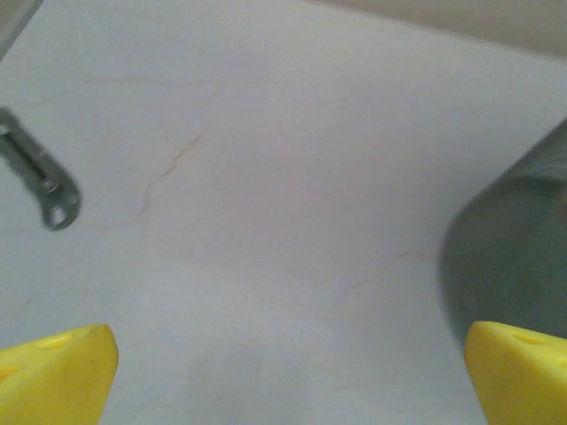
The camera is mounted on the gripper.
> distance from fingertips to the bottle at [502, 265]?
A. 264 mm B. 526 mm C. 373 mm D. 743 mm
A. 264 mm
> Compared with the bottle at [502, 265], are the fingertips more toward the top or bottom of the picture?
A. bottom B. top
A. bottom
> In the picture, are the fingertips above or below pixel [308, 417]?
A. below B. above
B. above
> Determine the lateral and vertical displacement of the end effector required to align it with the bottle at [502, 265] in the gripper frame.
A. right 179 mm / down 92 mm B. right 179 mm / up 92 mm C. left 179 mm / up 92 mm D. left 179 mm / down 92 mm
A. right 179 mm / down 92 mm
